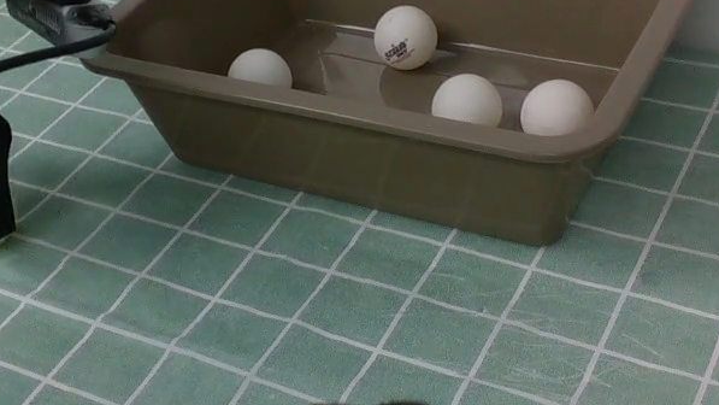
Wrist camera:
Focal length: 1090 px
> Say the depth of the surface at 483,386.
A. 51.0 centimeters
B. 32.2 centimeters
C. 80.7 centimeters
A. 51.0 centimeters
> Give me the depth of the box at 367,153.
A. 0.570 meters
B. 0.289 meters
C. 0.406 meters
A. 0.570 meters
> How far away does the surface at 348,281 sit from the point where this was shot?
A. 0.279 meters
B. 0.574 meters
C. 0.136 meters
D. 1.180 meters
B. 0.574 meters
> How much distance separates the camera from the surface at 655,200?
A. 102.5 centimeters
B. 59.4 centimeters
B. 59.4 centimeters
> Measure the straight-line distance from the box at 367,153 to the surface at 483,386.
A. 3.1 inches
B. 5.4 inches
B. 5.4 inches
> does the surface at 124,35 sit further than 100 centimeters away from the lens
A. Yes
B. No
B. No
